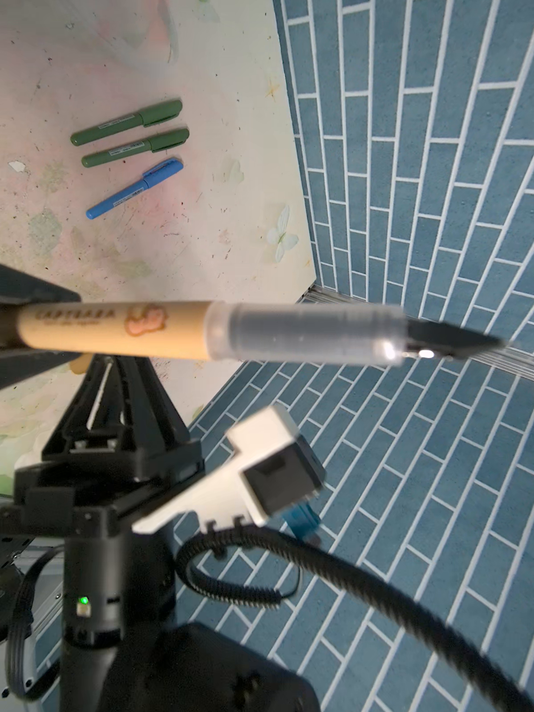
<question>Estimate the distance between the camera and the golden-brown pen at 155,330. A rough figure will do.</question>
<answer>About 55 mm</answer>
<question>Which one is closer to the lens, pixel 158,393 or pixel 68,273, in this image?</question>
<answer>Pixel 158,393</answer>
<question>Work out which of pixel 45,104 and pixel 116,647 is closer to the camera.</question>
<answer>Pixel 116,647</answer>
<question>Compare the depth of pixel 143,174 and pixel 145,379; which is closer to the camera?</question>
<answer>Pixel 145,379</answer>
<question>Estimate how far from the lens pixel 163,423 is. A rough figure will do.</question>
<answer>About 187 mm</answer>
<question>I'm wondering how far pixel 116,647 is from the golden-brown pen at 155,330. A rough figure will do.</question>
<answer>About 169 mm</answer>
